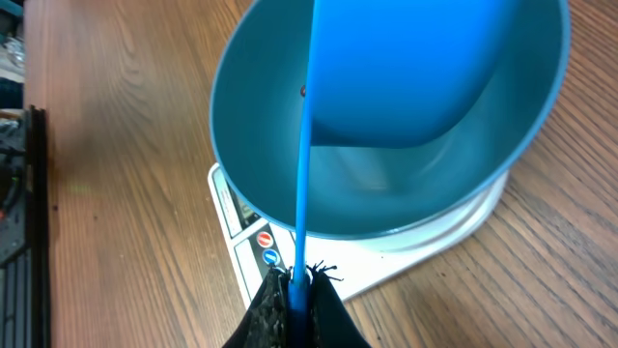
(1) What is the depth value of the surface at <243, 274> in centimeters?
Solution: That's 24.1 cm.
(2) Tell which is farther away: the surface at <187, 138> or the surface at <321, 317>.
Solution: Probably the surface at <187, 138>.
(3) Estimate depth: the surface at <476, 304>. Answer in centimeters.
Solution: Depth: 18.3 cm.
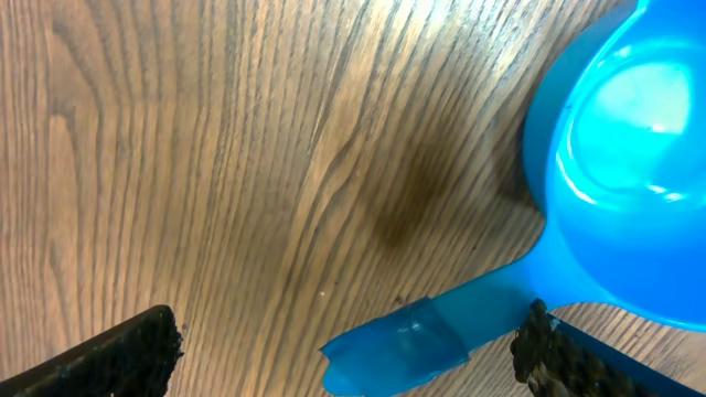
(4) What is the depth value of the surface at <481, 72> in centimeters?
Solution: That's 12.1 cm.
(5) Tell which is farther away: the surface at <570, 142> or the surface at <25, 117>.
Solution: Probably the surface at <25, 117>.
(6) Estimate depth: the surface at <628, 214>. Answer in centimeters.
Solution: Depth: 12.5 cm.
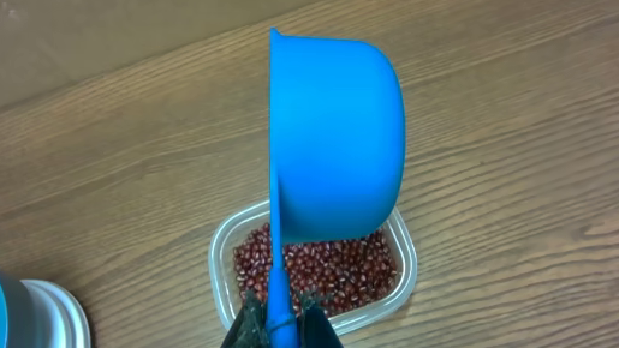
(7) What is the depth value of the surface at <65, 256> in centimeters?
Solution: That's 40.7 cm.
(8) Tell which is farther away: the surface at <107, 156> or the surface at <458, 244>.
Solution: Probably the surface at <107, 156>.
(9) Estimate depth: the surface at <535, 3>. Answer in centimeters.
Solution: Depth: 49.2 cm.
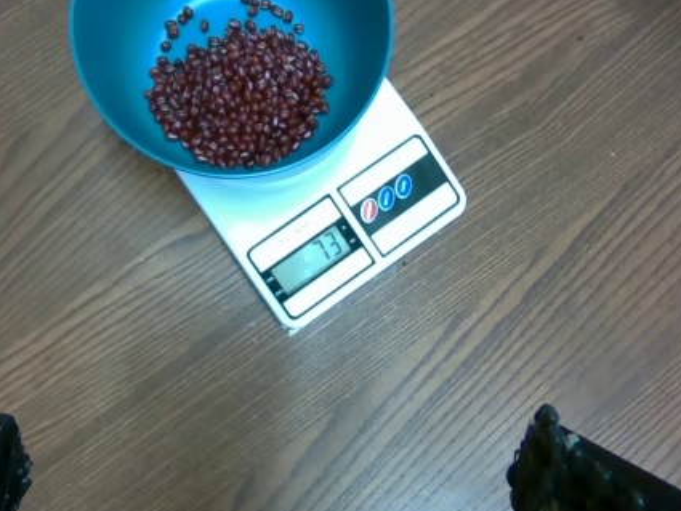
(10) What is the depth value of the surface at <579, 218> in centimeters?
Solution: That's 39.6 cm.
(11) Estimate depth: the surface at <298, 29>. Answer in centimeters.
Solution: Depth: 33.8 cm.
